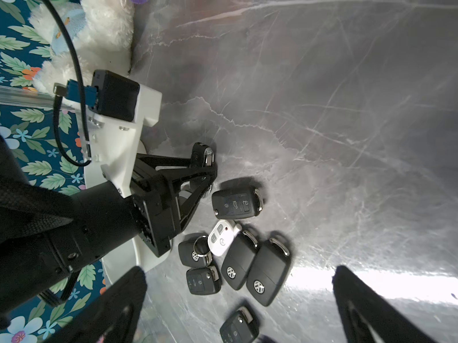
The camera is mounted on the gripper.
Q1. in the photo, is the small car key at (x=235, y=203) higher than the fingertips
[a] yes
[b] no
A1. [a]

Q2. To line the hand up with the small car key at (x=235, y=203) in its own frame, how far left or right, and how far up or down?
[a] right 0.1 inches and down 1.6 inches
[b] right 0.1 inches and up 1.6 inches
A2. [a]

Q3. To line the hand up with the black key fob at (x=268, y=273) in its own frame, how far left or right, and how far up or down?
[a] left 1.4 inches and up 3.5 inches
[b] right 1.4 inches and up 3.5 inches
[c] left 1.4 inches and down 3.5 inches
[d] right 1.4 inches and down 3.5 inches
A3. [d]

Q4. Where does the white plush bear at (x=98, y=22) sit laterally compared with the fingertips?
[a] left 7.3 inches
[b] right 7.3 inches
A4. [a]

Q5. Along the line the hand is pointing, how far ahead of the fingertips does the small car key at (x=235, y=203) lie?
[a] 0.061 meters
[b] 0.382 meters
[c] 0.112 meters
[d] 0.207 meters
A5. [c]

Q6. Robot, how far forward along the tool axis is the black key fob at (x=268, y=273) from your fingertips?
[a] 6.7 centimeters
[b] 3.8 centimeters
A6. [a]

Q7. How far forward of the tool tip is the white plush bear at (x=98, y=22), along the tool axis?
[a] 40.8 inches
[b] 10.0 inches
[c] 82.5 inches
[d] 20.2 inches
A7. [b]

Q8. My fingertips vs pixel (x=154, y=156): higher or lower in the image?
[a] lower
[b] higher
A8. [a]

